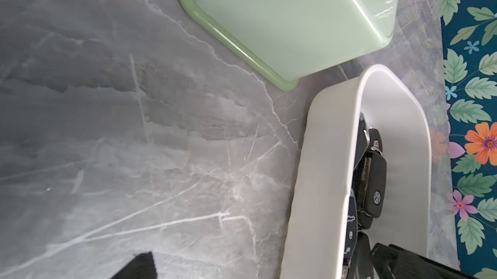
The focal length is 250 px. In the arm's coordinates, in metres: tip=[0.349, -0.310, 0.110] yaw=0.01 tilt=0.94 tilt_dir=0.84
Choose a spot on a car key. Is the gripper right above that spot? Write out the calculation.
Car key: at (361, 248)
Where the gripper would land: (183, 227)
Gap right in the image ≈ 0.178 m
Gap up in the image ≈ -0.043 m
Image right, in the arm's axes = (cos(yaw), sin(yaw)) = (cos(0.01), sin(0.01)) = (1.000, 0.010)
Image up, in the arm's axes = (-sin(yaw), cos(yaw)) = (-0.010, 1.000)
Move = gap right × image right + gap up × image up = 0.178 × (1.000, 0.010) + (-0.043) × (-0.010, 1.000) = (0.178, -0.041) m
Goal = tip + move = (0.349, -0.310) + (0.178, -0.041) = (0.527, -0.351) m
Distance to move = √(0.178² + (-0.041)²) = 0.183 m
Lined up (within 0.02 m)? 0.183 ≥ 0.02, so no
